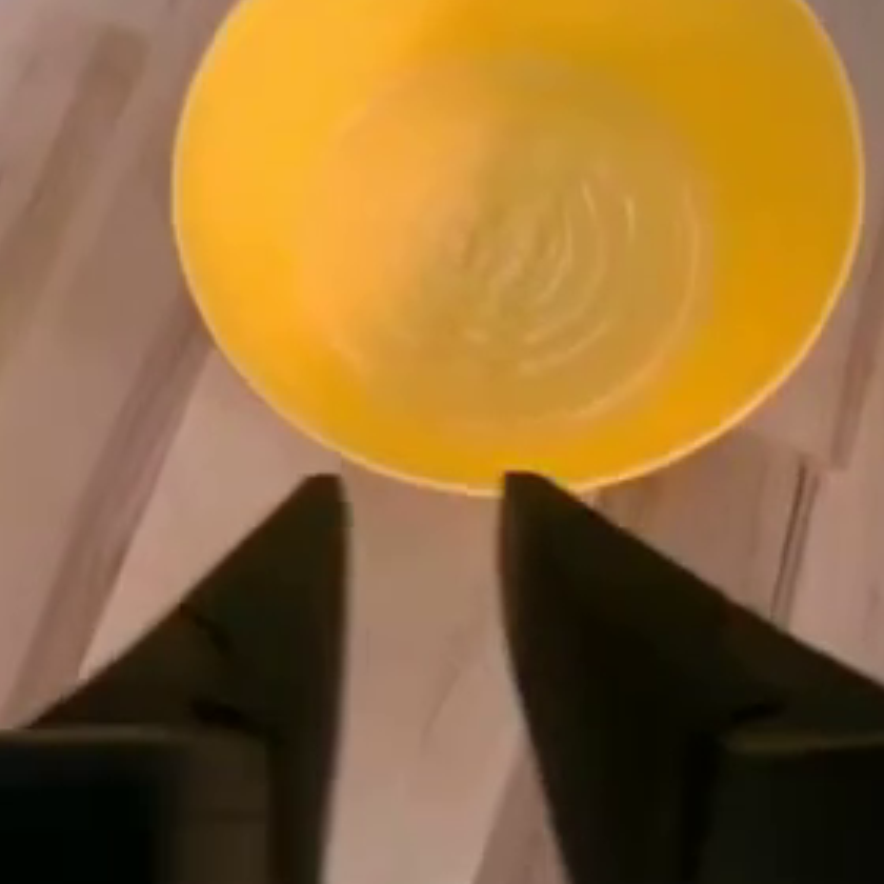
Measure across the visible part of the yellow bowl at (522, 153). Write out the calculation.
Actual size: about 12.1 cm
Edges: (175, 181), (860, 181)
Size in pixels = 860 - 175 = 685 px
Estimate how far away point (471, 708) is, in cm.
19.8
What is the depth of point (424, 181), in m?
0.23
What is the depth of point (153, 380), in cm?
22.9
